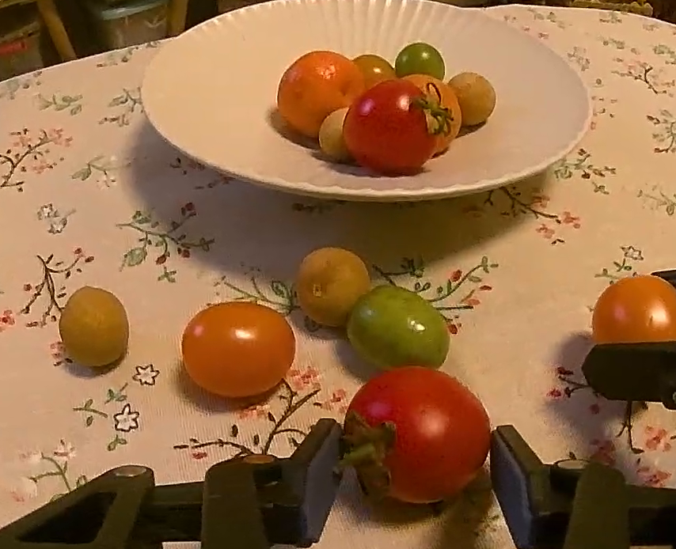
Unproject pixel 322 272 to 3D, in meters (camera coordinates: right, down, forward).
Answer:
(-0.005, -0.001, 0.197)

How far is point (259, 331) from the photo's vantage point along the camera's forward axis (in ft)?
0.583

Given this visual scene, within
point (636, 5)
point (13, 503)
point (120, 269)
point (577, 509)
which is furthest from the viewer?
point (636, 5)

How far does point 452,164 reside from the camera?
24.0 centimetres

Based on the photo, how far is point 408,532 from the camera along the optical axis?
153 millimetres

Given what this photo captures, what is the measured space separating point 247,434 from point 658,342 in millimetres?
124

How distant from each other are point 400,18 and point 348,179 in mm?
166

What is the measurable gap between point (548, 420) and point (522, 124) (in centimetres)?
14.5

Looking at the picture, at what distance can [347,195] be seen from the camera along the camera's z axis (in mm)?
192

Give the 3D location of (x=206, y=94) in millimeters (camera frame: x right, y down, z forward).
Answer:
(-65, -86, 271)

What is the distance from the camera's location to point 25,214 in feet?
0.824

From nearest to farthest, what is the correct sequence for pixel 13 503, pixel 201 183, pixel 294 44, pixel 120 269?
pixel 13 503 → pixel 120 269 → pixel 201 183 → pixel 294 44

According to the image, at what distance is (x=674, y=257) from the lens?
228mm

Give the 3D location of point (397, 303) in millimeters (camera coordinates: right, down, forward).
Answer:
(19, 9, 184)

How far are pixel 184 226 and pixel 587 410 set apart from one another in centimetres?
17.2

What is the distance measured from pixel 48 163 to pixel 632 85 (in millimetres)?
362

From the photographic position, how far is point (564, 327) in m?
0.201

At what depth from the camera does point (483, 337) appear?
0.199 m

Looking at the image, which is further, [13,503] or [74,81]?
[74,81]

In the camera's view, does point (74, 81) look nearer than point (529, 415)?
No

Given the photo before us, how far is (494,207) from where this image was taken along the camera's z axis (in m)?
0.248

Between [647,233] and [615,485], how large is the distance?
0.608 ft

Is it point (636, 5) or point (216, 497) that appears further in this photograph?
point (636, 5)
